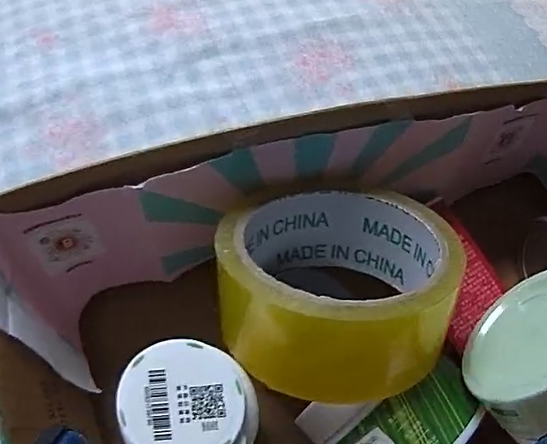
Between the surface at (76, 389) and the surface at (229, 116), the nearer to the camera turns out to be the surface at (76, 389).
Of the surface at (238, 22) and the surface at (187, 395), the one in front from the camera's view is the surface at (187, 395).
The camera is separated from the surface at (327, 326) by 164 millimeters.
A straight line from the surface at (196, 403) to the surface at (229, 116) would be 211 millimeters long.
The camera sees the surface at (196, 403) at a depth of 143 millimeters.
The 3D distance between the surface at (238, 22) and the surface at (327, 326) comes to 264 millimeters.
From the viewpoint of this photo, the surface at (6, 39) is 341 millimeters away.
